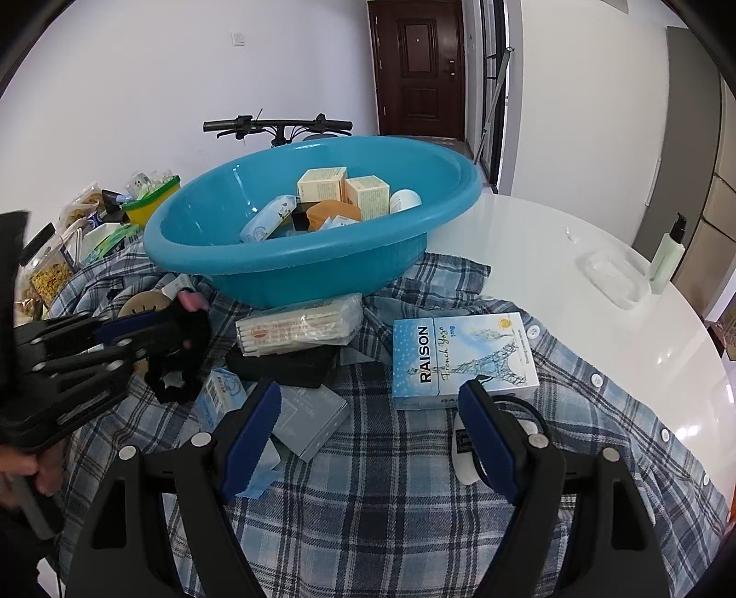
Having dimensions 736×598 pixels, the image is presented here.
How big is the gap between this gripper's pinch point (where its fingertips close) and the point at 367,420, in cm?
5.7

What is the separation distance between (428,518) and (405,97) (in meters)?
4.18

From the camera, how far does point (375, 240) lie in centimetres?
14.7

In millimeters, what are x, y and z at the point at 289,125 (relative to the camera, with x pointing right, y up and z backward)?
(-245, 578, -739)

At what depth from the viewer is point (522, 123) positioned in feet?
3.29

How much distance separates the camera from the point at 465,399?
96mm

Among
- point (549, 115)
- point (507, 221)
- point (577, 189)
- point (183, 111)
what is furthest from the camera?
point (577, 189)

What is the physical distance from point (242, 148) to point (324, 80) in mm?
1207

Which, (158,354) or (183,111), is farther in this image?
(183,111)

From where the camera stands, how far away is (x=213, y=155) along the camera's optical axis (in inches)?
35.38

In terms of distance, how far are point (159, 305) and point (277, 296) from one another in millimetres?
127

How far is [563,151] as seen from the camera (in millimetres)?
1017

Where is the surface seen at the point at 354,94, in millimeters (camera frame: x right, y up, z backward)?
(-128, 2206, -2322)

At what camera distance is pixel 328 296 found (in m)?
0.21

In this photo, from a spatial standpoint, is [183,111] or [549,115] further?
[549,115]

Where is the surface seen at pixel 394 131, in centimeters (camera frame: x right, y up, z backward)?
(40.1, 250.5, -346.3)

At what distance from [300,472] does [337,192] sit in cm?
31.1

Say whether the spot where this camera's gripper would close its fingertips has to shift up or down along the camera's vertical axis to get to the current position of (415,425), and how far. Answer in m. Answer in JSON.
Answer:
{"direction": "down", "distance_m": 0.036}

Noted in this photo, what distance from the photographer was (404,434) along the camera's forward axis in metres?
0.16

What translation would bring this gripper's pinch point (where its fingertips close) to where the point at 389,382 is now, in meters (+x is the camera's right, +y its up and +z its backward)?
(0.014, -0.013, -0.052)

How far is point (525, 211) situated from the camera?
37.1 cm

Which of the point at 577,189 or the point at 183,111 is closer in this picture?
the point at 183,111

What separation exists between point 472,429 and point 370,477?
9.0cm

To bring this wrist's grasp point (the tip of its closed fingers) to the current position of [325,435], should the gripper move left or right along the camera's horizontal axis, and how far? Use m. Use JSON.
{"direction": "left", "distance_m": 0.027}

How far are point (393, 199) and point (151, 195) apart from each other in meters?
0.42

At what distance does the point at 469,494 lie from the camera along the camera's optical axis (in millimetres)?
129

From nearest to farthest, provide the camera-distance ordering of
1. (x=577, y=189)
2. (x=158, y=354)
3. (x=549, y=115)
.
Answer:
1. (x=158, y=354)
2. (x=549, y=115)
3. (x=577, y=189)
